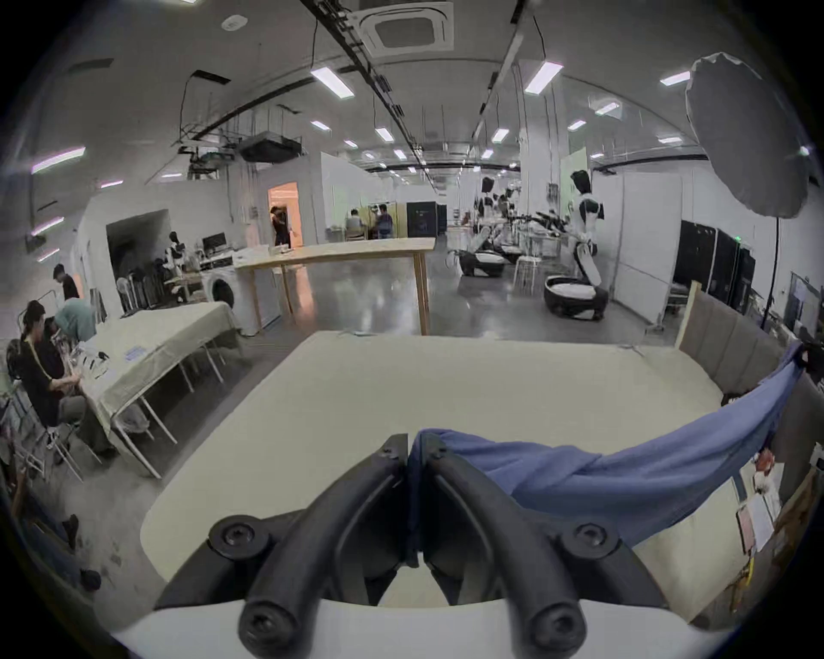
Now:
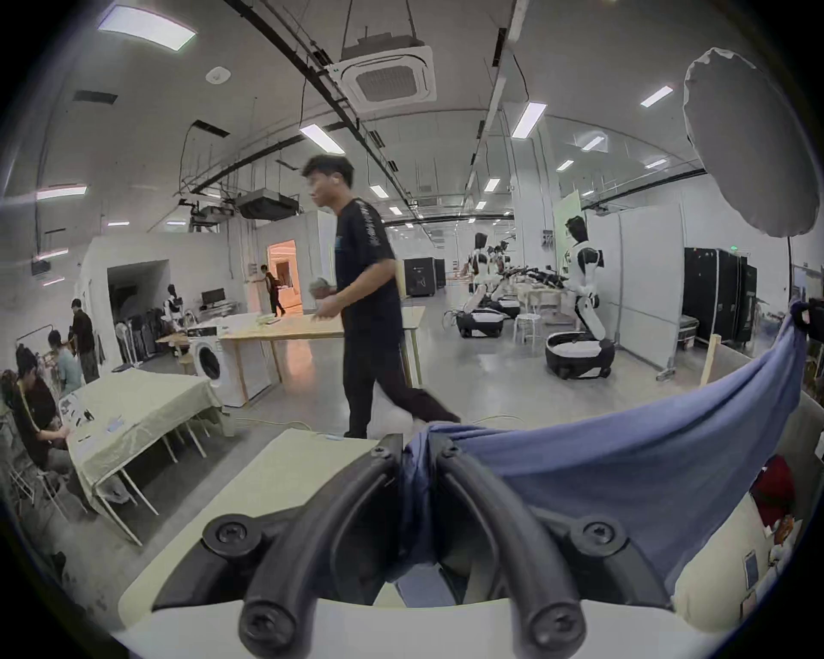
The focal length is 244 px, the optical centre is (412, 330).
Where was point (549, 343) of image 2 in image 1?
[547, 283]
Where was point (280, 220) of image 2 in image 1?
[281, 163]
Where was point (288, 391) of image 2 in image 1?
[299, 320]
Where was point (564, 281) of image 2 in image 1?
[565, 225]
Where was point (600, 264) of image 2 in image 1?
[601, 216]
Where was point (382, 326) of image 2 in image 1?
moved
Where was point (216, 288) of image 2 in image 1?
[216, 233]
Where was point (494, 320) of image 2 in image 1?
[496, 261]
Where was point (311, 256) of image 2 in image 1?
[313, 198]
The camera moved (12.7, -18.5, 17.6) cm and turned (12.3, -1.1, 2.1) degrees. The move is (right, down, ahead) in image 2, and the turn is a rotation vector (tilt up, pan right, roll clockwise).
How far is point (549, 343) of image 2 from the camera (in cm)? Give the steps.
In image 1: (547, 283)
Lens distortion: too large to triangulate
Depth by eye ≈ 232.9 cm
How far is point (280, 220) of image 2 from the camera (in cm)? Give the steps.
In image 1: (281, 163)
Lens distortion: too large to triangulate
Depth by eye ≈ 621.1 cm
